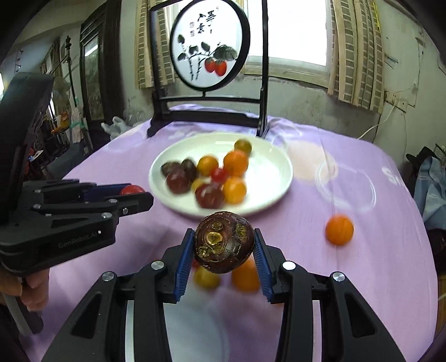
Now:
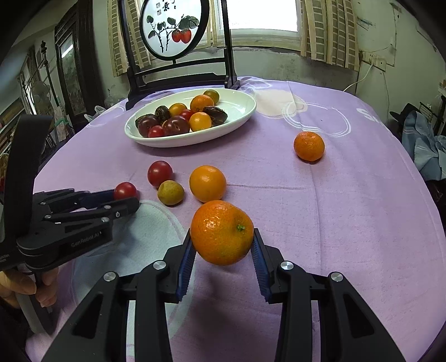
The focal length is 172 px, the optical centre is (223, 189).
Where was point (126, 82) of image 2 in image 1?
[148, 98]
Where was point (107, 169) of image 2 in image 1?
[129, 222]
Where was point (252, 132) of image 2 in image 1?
[286, 203]
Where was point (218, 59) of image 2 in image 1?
[252, 100]
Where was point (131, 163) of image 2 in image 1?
[157, 222]
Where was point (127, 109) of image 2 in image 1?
[148, 136]
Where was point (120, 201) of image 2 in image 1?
moved
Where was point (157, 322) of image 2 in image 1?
on the gripper
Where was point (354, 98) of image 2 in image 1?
[379, 152]
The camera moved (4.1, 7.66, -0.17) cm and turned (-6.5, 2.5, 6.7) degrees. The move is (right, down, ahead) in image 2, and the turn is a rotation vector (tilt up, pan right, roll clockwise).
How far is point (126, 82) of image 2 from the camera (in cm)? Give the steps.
Same point in image 1: (148, 98)
Lens distortion: too large to triangulate
Estimated depth: about 107.4 cm
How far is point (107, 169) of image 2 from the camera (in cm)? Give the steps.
Same point in image 1: (129, 222)
Lens distortion: too large to triangulate
Estimated depth: about 24.0 cm
